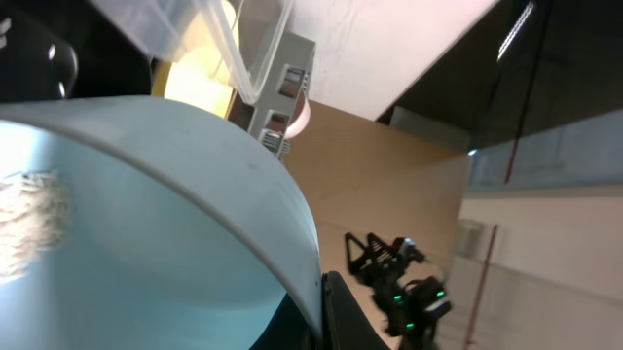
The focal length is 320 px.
Looking at point (102, 81) and point (101, 282), the camera sits closer to point (101, 282).
In this image, the depth of point (477, 224) is roughly 275.0 cm.
From the camera's viewpoint, the farther of point (372, 280) and point (86, 277) is point (372, 280).
The difference in camera distance, point (547, 306) minus point (139, 40), is 187.2 cm.
